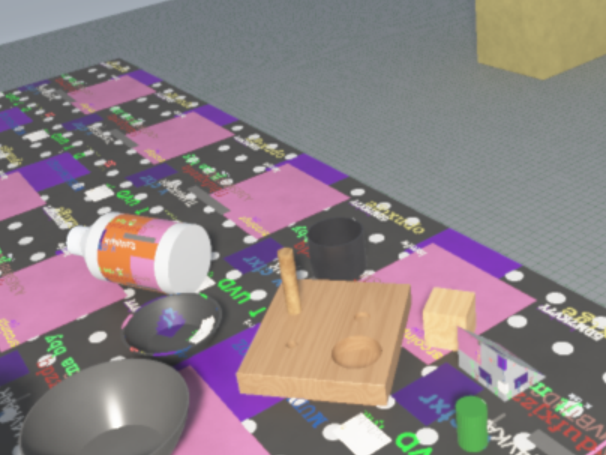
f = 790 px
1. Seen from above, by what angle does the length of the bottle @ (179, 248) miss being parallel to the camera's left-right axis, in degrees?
27 deg
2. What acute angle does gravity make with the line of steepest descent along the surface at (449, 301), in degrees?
90 deg
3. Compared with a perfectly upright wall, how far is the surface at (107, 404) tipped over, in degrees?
33 deg
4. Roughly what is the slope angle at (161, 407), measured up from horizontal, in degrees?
57 deg
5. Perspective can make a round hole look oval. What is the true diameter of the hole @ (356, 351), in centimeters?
4.1 centimeters
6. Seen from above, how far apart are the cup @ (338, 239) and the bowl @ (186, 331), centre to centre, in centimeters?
17.6 centimeters
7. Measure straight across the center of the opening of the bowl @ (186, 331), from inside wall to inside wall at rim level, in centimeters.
8.3 centimeters
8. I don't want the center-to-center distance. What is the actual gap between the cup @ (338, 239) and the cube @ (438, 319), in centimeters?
10.0 centimeters
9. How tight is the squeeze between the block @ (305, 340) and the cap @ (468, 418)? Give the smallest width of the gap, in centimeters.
6.0 centimeters
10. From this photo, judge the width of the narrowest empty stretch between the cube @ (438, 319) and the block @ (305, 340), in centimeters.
2.0 centimeters
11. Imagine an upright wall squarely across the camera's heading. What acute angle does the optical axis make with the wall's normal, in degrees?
30 deg
